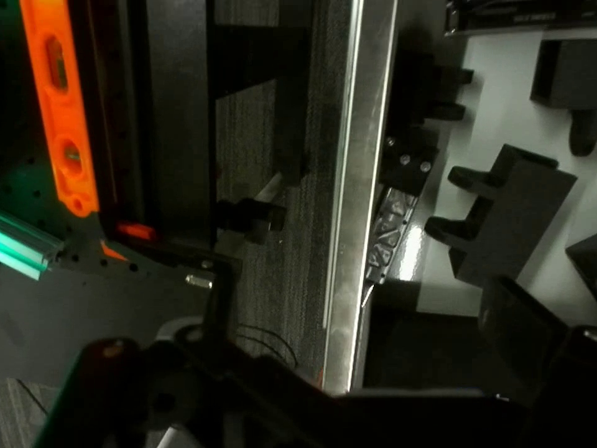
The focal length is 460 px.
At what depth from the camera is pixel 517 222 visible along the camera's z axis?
25.4 centimetres

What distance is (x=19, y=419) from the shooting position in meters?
1.873

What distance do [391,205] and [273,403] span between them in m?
0.220

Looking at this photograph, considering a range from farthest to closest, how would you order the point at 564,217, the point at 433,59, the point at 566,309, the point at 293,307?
the point at 293,307
the point at 566,309
the point at 564,217
the point at 433,59

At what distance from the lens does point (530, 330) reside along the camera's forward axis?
0.134m

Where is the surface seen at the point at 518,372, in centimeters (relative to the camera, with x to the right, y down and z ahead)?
(6.5, 4.4, 14.0)

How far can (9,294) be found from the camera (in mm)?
398

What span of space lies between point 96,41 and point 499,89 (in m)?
0.238

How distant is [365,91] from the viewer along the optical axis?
209 millimetres

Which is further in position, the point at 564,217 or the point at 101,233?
the point at 101,233

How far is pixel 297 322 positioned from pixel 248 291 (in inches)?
6.78

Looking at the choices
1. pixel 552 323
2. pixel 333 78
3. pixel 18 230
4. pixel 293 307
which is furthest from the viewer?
pixel 293 307

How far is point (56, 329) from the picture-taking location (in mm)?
403

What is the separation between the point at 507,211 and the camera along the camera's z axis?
0.253 metres

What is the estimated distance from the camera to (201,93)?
295 mm

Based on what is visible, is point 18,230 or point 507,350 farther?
point 18,230

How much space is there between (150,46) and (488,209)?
0.227m

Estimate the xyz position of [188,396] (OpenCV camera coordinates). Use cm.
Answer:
(-2.8, 4.4, 11.4)

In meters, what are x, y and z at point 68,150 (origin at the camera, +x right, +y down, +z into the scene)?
(-0.151, -0.048, 0.292)

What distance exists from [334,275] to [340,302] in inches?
0.67

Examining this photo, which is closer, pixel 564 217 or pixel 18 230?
pixel 564 217

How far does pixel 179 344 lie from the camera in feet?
0.363

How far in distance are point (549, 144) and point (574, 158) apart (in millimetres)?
16
